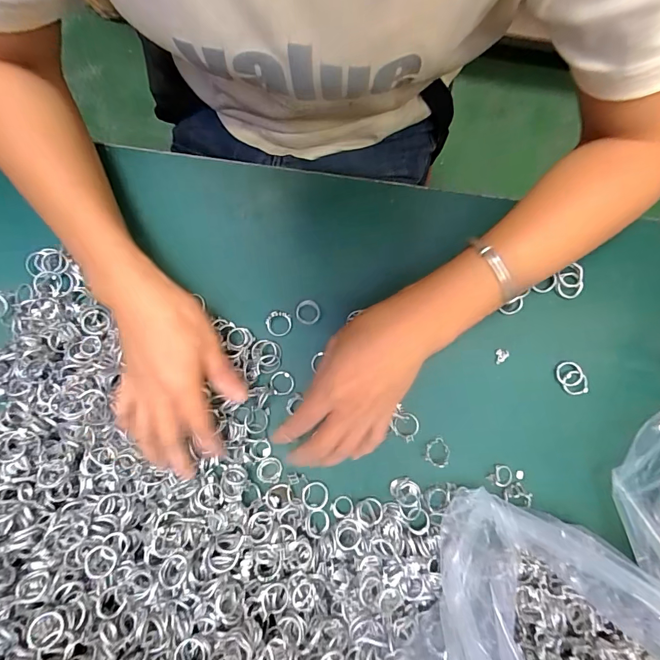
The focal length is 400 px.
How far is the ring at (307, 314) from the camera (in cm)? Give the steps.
Opposite edges: (294, 312), (321, 312)
Real size ≈ 2.3 cm
Size in the image = 321 - 294 = 27 px
Distance from the camera = focal length * real size / size in the image = 400 * 2.3 / 27 = 34.1 cm
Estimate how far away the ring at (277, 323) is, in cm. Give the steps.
Opposite edges: (265, 323), (292, 323)
Real size ≈ 2.4 cm
Size in the image = 292 - 265 = 27 px
Distance from the camera = focal length * real size / size in the image = 400 * 2.4 / 27 = 35.6 cm
